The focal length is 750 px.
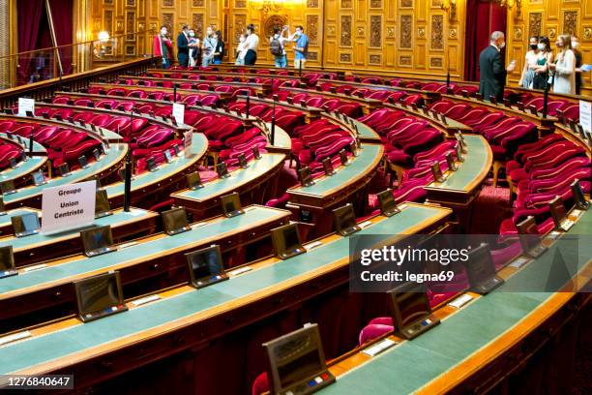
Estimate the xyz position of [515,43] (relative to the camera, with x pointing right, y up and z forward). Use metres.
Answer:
(4.29, 3.02, 14.68)

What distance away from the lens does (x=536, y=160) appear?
7227mm

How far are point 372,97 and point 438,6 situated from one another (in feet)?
16.1

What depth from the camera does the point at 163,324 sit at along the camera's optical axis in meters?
3.00

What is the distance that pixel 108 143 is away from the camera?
9.36m

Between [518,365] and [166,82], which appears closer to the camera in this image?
[518,365]

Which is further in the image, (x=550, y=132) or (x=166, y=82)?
(x=166, y=82)

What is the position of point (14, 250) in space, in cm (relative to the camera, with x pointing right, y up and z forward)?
(-161, -30, 429)

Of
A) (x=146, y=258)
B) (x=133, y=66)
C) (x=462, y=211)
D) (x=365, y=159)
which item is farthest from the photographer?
(x=133, y=66)

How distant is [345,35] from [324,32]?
59 centimetres

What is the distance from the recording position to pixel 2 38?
59.1ft

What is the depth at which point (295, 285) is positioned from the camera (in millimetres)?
3557

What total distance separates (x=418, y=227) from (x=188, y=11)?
16.0 m

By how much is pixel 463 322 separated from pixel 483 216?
4.33 m

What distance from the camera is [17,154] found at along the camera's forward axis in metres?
9.00

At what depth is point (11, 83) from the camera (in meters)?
16.0

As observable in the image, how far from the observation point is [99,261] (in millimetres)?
3988

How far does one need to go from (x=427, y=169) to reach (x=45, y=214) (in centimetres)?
356

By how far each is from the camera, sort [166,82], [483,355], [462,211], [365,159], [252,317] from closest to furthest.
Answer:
[483,355], [252,317], [462,211], [365,159], [166,82]

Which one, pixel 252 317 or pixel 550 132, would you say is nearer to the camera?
pixel 252 317

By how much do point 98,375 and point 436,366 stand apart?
1.21 m

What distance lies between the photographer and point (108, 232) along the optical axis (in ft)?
13.8

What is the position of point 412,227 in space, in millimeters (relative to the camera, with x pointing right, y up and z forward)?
(712, -186, 4586)
